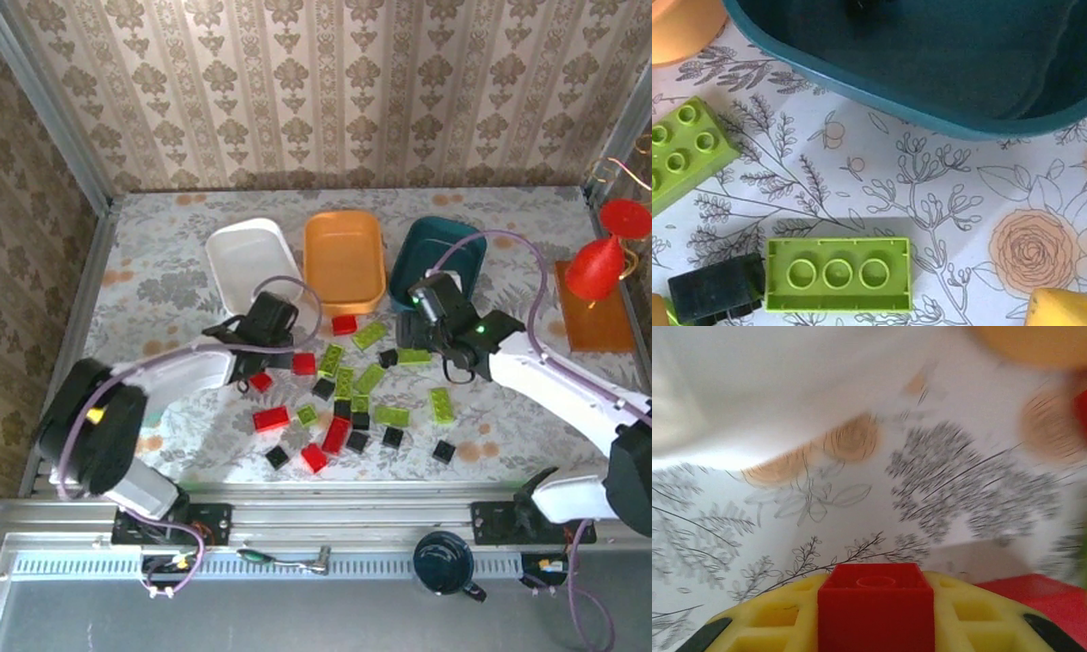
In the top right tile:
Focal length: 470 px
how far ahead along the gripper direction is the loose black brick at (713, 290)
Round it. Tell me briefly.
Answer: Approx. 0.08 m.
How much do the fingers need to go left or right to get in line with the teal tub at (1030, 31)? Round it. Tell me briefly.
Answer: 0.09 m to the right, approximately.
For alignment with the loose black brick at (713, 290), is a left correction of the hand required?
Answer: yes
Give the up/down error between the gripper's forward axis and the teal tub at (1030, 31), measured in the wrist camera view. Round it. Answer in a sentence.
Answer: The teal tub at (1030, 31) is 0.02 m up.
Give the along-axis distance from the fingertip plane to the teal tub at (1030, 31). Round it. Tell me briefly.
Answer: Approximately 0.16 m.
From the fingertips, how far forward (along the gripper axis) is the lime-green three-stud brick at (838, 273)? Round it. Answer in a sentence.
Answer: That'd be 0.09 m.
